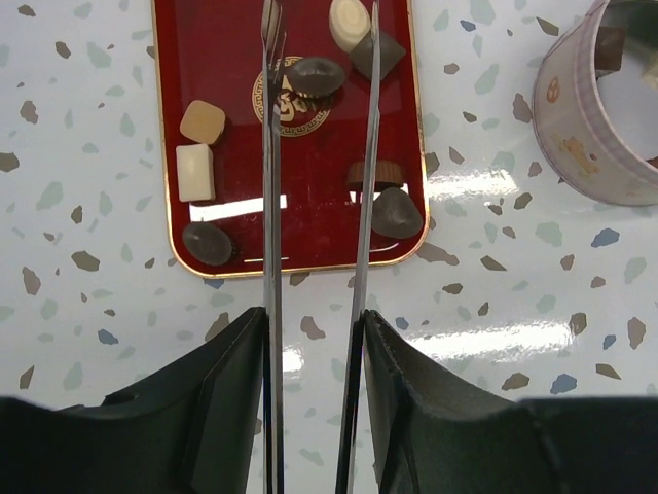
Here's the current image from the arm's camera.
- Is a finger opening of 70 mm too small for the brown cube @ (204, 120)? Write 1 for yes and 0 for no.
- 0
- Camera stays still; the brown cube @ (204, 120) moves. Right or left to be horizontally centred?
- Right.
